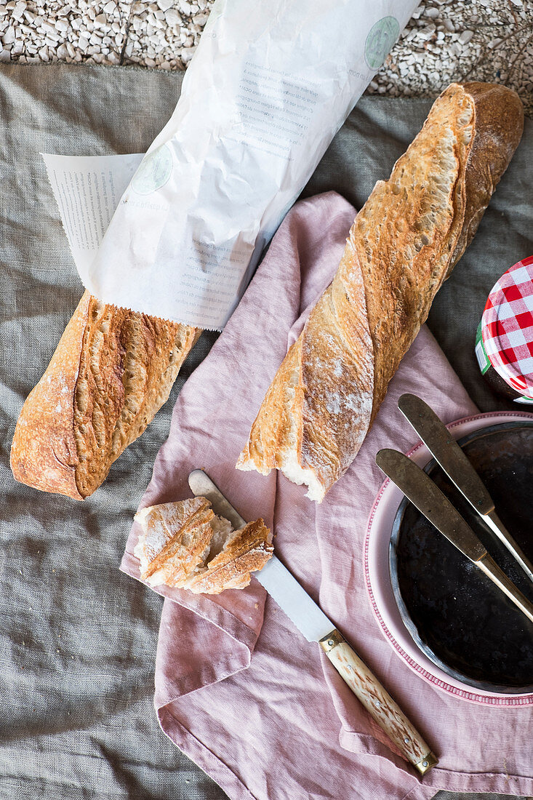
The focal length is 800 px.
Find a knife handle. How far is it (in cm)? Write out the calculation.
Location: (378, 702)
Endpoints: (326, 636), (429, 769)
Apparent size = √((429 − 326)² + (769 − 636)²) = 168 px
Real size ≈ 9.8 cm
Depth = focal length × real size / apparent size = 800 × 9.8 / 168 = 46.7 cm
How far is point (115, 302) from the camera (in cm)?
47.2
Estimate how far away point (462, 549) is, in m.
0.413
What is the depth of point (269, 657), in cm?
49.2
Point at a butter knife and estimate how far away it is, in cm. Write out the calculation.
Location: (326, 638)
Endpoints: (191, 472), (429, 767)
Apparent size = √((429 − 191)² + (767 − 472)²) = 379 px
Real size ≈ 22.3 cm
Depth = focal length × real size / apparent size = 800 × 22.3 / 379 = 47.1 cm
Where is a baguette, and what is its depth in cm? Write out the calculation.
Location: (384, 287)
Endpoints: (281, 470), (496, 86)
Apparent size = √((496 − 281)² + (470 − 86)²) = 440 px
Real size ≈ 24.8 cm
Depth = focal length × real size / apparent size = 800 × 24.8 / 440 = 45.1 cm
